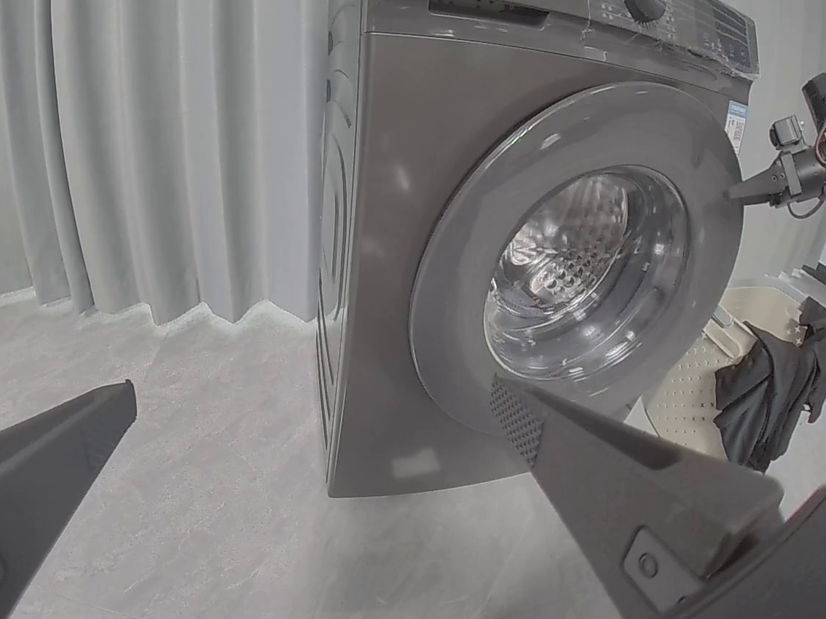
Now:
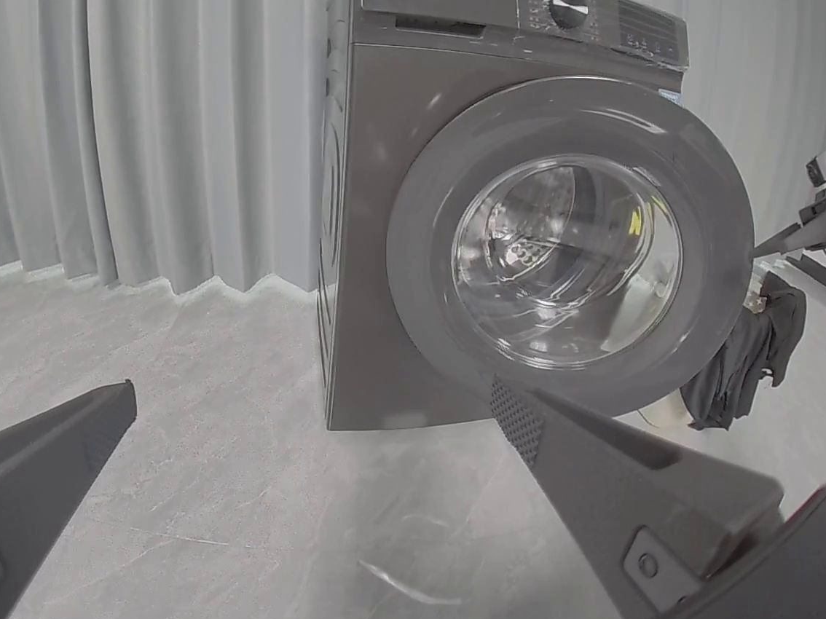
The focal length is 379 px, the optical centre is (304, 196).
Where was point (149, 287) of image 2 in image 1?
[128, 314]
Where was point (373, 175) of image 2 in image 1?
[393, 216]
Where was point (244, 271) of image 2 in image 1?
[233, 298]
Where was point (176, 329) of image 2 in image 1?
[157, 366]
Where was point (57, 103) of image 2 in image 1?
[21, 111]
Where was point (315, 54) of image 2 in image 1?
[313, 51]
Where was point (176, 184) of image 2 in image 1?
[155, 202]
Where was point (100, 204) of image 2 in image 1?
[71, 224]
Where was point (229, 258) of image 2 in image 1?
[216, 283]
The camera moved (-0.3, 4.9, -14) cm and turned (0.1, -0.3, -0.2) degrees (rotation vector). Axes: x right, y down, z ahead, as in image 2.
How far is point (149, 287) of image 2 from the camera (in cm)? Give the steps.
Match in image 1: (128, 314)
Lens distortion: too large to triangulate
Depth ≈ 118.8 cm
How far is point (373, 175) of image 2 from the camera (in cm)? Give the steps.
Match in image 1: (393, 216)
Lens distortion: small
Without the rotation = (393, 216) rotated by (-0.1, 0.3, 0.2) degrees = (395, 217)
Shift in y = 217 − 175 = 42 px
Pixels from centre = 217 − 196 = 21 px
Depth = (focal length × move down − pixels from centre × move ahead) ÷ shift = (379 × 4.9 − 21 × (-14)) ÷ 42 = (1857.1 − (-294)) ÷ 42 = 2151.1 ÷ 42 = 51.2 cm
